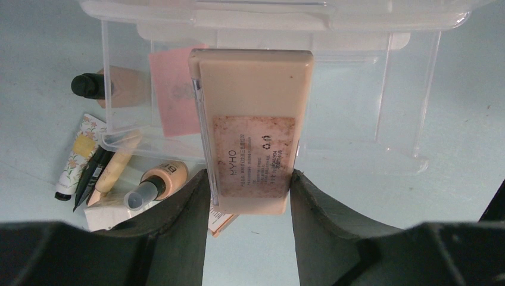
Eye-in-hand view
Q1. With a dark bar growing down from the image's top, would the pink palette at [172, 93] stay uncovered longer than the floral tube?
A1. no

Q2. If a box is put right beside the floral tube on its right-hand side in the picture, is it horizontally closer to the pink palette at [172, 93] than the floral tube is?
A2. yes

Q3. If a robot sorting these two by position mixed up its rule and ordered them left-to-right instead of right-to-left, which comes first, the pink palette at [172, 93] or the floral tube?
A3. the floral tube

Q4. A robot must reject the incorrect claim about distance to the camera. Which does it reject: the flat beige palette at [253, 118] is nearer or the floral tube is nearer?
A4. the floral tube is nearer

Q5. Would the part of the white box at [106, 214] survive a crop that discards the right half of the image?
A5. yes

